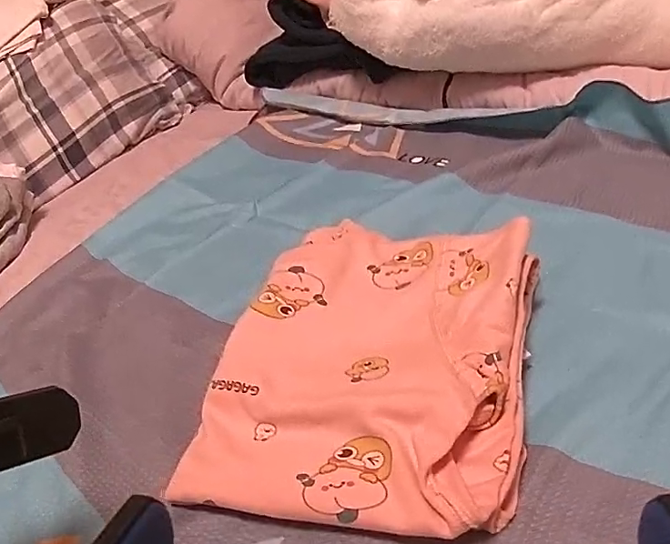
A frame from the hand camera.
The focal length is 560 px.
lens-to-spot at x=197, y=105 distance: 1002 millimetres
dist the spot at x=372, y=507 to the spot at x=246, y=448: 77 millimetres
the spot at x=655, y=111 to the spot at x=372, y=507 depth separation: 253 millimetres
